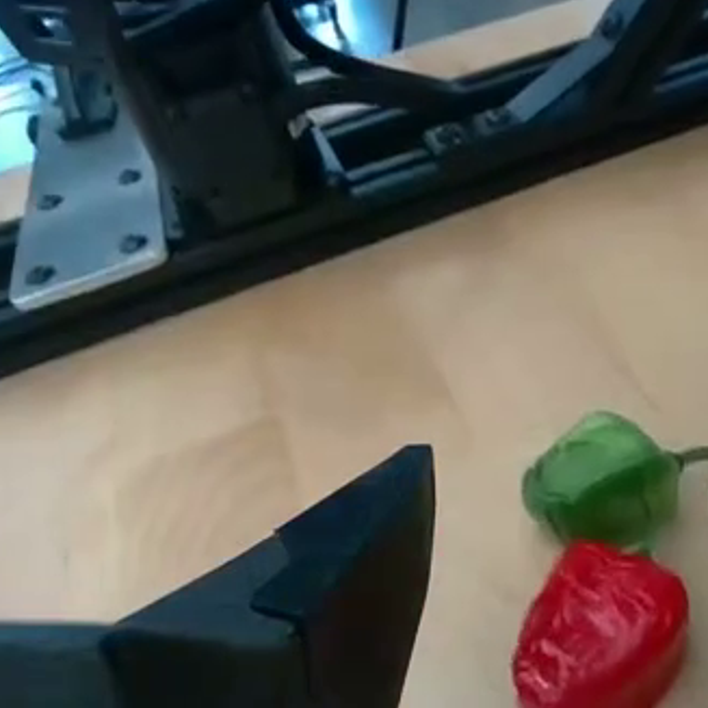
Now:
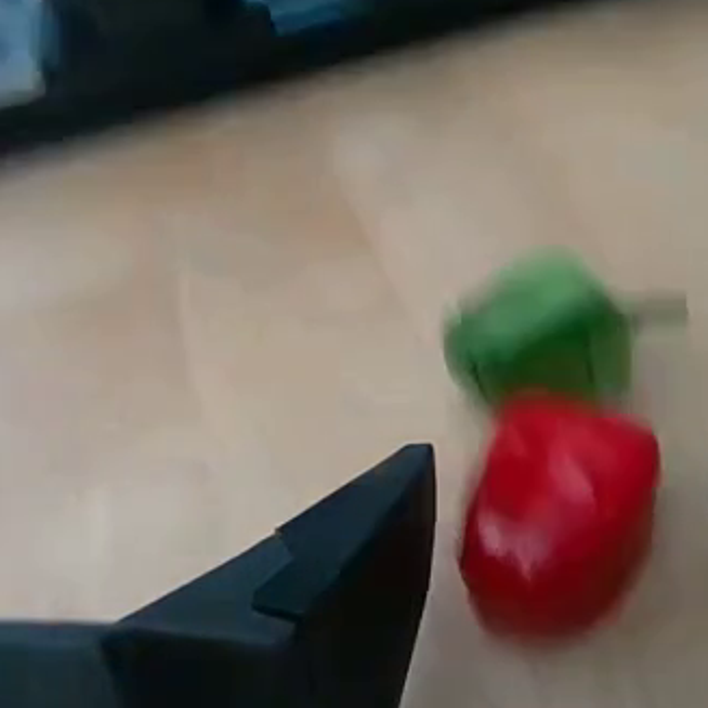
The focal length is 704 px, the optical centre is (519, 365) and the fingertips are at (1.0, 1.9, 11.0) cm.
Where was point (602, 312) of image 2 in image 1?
[655, 460]
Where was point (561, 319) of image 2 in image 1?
[620, 467]
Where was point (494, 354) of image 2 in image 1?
[564, 497]
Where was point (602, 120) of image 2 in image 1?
[641, 270]
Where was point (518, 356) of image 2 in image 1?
[583, 498]
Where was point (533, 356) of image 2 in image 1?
[596, 498]
